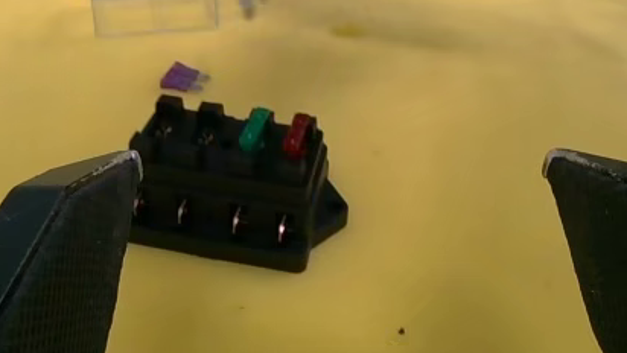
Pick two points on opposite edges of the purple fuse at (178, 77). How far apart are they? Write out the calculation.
Actual size: about 1.9 cm
Opposite edges: (165, 73), (203, 86)
Apparent size = sqrt((203 - 165)^2 + (86 - 73)^2) = 40 px
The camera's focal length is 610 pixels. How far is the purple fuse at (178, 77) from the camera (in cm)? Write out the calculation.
Depth = focal length * actual size / apparent size = 610 * 1.9 / 40 = 29.0 cm
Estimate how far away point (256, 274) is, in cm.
19.0
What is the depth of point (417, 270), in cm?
19.5
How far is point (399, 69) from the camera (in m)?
0.296
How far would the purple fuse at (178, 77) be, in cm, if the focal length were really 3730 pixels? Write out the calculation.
Depth = focal length * actual size / apparent size = 3730 * 1.9 / 40 = 177.2 cm
